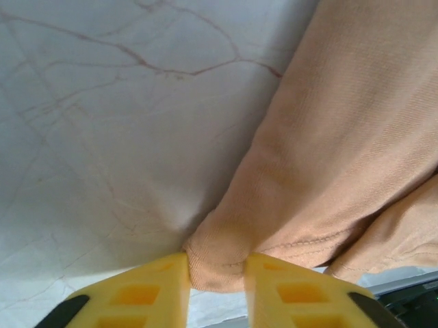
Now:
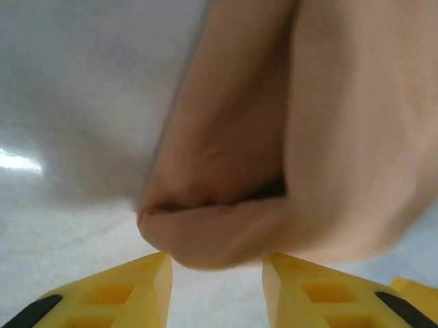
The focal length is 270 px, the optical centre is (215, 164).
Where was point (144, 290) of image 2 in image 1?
on the gripper
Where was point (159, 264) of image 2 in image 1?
on the gripper
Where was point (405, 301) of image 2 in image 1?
on the gripper
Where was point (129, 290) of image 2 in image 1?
on the gripper
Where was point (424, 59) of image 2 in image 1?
out of view
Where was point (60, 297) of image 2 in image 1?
on the gripper
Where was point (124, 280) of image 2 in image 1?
on the gripper
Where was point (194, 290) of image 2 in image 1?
out of view
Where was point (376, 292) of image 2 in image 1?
on the gripper
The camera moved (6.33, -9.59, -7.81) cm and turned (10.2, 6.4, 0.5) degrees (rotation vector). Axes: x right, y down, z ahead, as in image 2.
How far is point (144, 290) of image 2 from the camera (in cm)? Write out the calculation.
Match in image 1: it moves with the camera, so can't triangulate
Estimated depth ≈ 6.5 cm
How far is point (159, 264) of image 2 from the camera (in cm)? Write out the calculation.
Match in image 1: it moves with the camera, so can't triangulate
Estimated depth ≈ 7.9 cm
